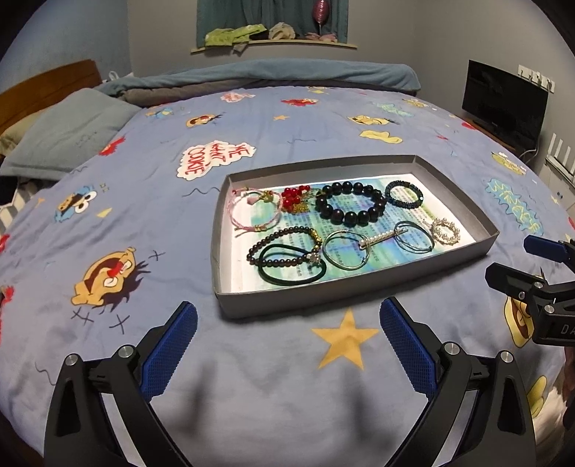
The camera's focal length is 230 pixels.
(1) Quick one: the folded blanket seen at (x=289, y=76) or the shallow grey tray seen at (x=326, y=290), which is farther out from the camera?
Solution: The folded blanket.
(2) Along the viewing direction, how far away is the point at (x=330, y=246)? No need to be exact. Write numbers in words.
Solution: Twenty-three centimetres.
(3) What's the z-distance of the blue cartoon-print sheet seen at (x=104, y=201) from the camera? No need to be exact. Write numbers in words.
Solution: Thirty-one centimetres.
(4) Work out how far the point at (x=381, y=138) is from the camera's viewpoint. No need to be exact. Write numbers in words.
Solution: Forty-five centimetres.
